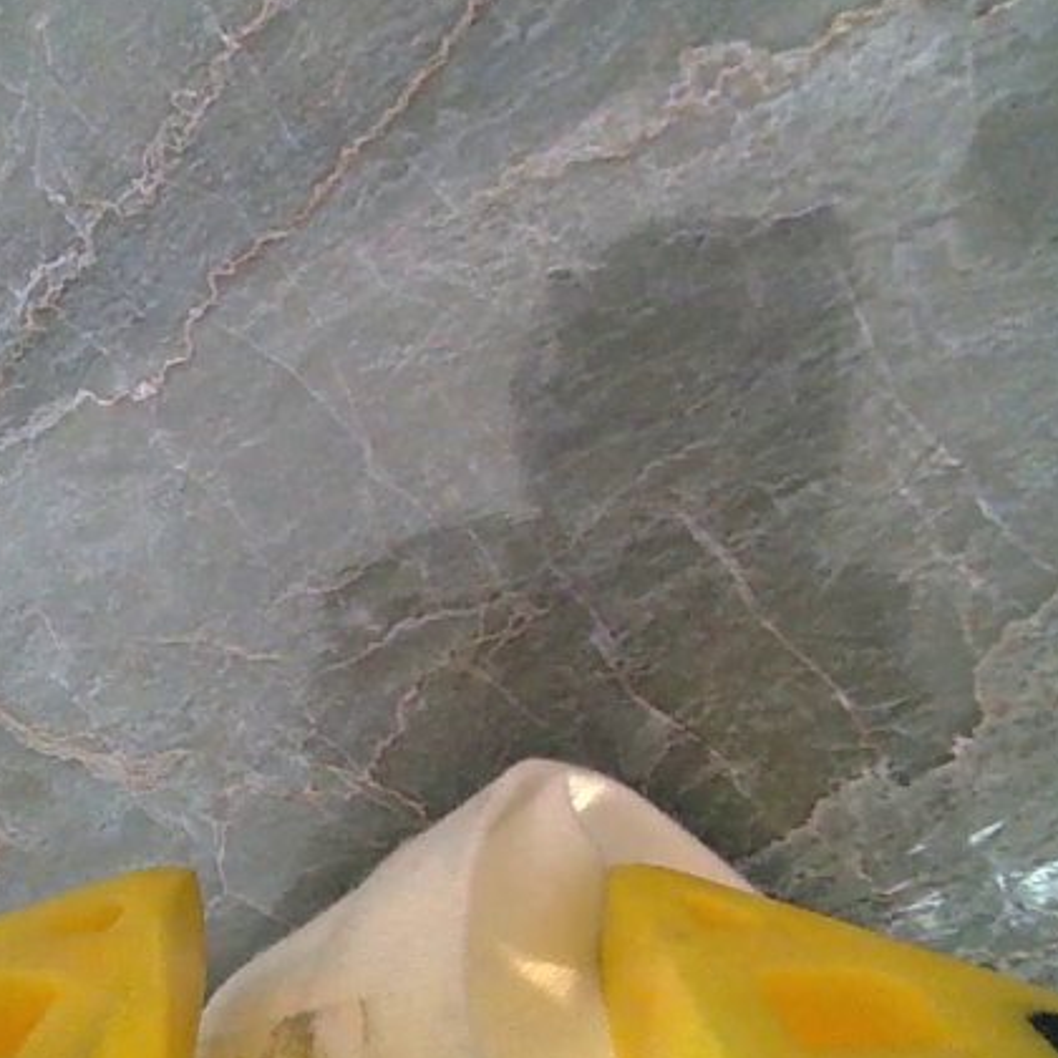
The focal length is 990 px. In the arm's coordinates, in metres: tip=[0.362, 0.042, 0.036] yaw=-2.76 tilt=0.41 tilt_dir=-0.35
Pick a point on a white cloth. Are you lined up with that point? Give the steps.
White cloth: pixel (429, 1016)
Going straight down, the gripper lands at: (402, 911)
Gap right in the picture ≈ 0.005 m
Gap up in the picture ≈ -0.003 m
Picture right, in the arm's axes = (cos(yaw), sin(yaw)) = (cos(-2.76), sin(-2.76)) = (-0.928, -0.372)
Picture up, in the arm's axes = (-sin(yaw), cos(yaw)) = (0.372, -0.928)
Move = gap right · picture right + gap up · picture up = 0.005 · (-0.928, -0.372) + (-0.003) · (0.372, -0.928) = (-0.006, 0.001) m
Goal = tip + move = (0.362, 0.042) + (-0.006, 0.001) = (0.356, 0.043) m
Length of the move = √((-0.006)² + 0.001²) = 0.006 m
Lined up (within 0.02 m)? 0.006 < 0.02, so yes
